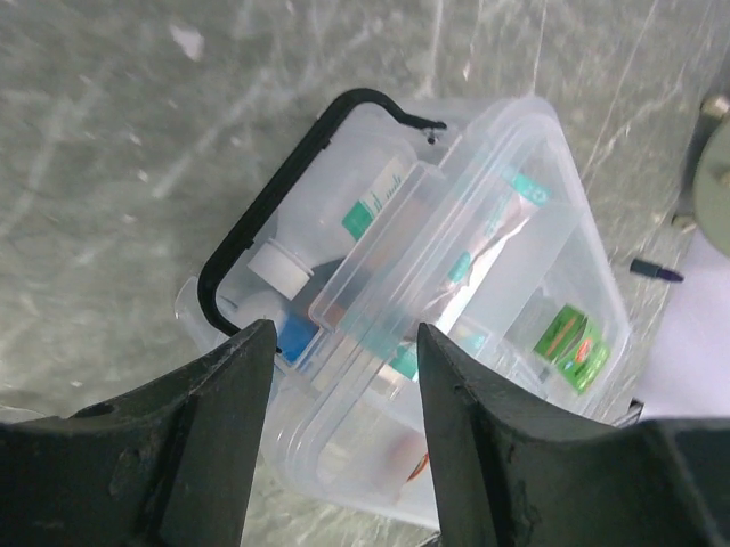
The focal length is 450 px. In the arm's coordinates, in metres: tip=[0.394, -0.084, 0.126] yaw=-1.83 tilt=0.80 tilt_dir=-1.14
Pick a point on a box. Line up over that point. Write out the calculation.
Box: pixel (479, 262)
Spot straight below the gripper: (352, 322)
Error right in the image: about 0.055 m
Error up in the image: about 0.012 m
Image right, in the arm's axes = (cos(yaw), sin(yaw)) = (cos(-1.83), sin(-1.83)) = (-0.256, -0.967)
Image up, in the arm's axes = (-sin(yaw), cos(yaw)) = (0.967, -0.256)
Move = error right * image right + error up * image up = 0.055 * (-0.256, -0.967) + 0.012 * (0.967, -0.256) = (-0.002, -0.056) m
Target = tip + move = (0.394, -0.084) + (-0.002, -0.056) = (0.392, -0.140) m
Length of the move = sqrt((-0.002)^2 + (-0.056)^2) = 0.056 m
Lined up before moving (within 0.02 m)? 0.056 >= 0.02, so no
